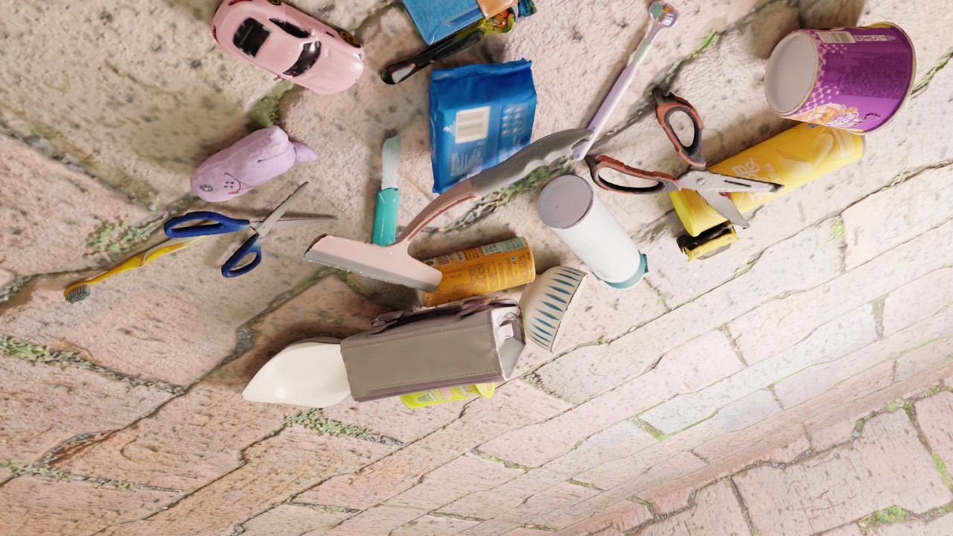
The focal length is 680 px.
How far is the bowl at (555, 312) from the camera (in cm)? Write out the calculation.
Opposite edges: (566, 266), (531, 342)
Real span across the view ≈ 11.2 cm
Span in pixels = sqrt((566 - 531)^2 + (342 - 266)^2) = 84 px
Depth = focal length * real span / span in pixels = 680 * 11.2 / 84 = 90.7 cm
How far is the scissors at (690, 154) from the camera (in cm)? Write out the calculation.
Opposite edges: (655, 89), (773, 193)
Real span across the view ≈ 17.4 cm
Span in pixels = sqrt((773 - 655)^2 + (193 - 89)^2) = 157 px
Depth = focal length * real span / span in pixels = 680 * 17.4 / 157 = 75.4 cm
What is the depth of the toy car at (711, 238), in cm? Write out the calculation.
Opposite edges: (681, 250), (736, 234)
Real span across the view ≈ 7.6 cm
Span in pixels = sqrt((736 - 681)^2 + (250 - 234)^2) = 57 px
Depth = focal length * real span / span in pixels = 680 * 7.6 / 57 = 90.7 cm
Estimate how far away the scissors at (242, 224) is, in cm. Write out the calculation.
Opposite edges: (163, 224), (306, 186)
Real span across the view ≈ 14.8 cm
Span in pixels = sqrt((306 - 163)^2 + (224 - 186)^2) = 148 px
Depth = focal length * real span / span in pixels = 680 * 14.8 / 148 = 68.0 cm
